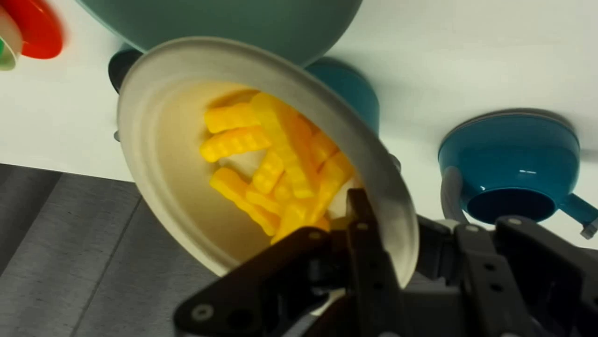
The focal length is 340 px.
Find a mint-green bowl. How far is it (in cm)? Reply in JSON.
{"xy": [293, 27], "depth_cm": 23.3}
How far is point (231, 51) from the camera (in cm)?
13.3
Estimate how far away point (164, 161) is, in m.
0.206
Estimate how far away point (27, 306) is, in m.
0.803
